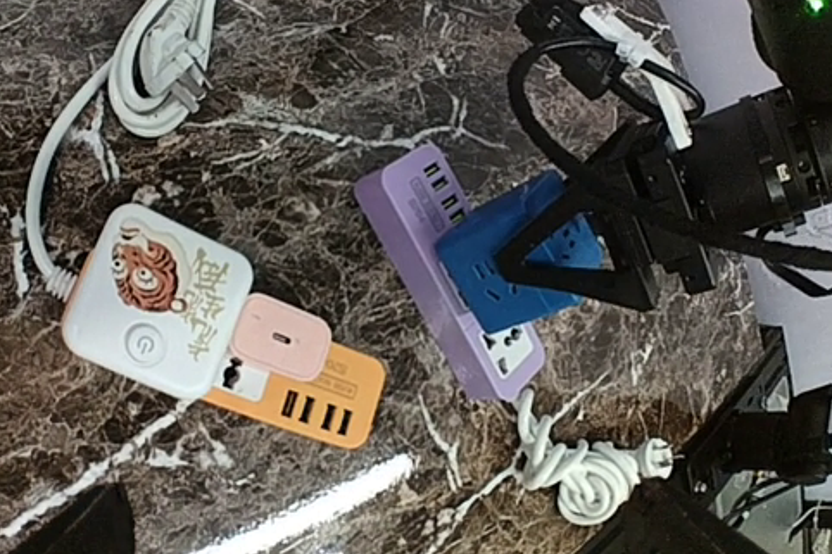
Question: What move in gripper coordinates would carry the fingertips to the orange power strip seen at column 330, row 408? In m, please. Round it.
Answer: left by 0.02 m, then down by 0.11 m, then forward by 0.15 m

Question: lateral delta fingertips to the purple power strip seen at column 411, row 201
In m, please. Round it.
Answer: right by 0.02 m

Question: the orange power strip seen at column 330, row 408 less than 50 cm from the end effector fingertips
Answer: yes

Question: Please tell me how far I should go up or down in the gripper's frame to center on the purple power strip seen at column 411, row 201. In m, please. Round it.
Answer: down by 0.04 m

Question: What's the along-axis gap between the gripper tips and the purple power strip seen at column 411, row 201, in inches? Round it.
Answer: 10 in

